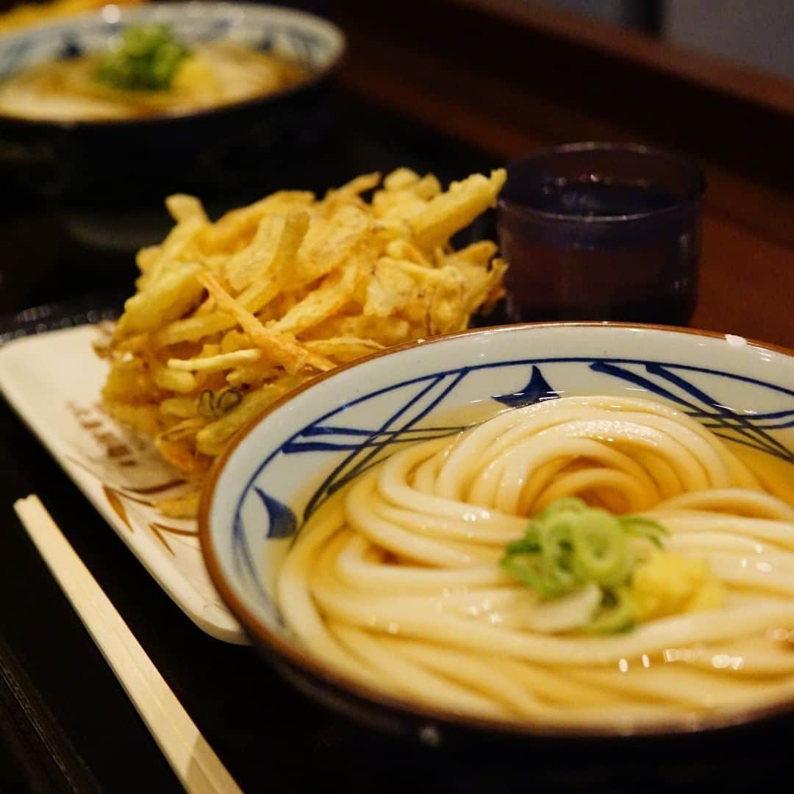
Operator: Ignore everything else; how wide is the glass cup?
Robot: 7.7 cm
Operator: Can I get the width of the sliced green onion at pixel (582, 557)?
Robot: 3.2 cm, roughly.
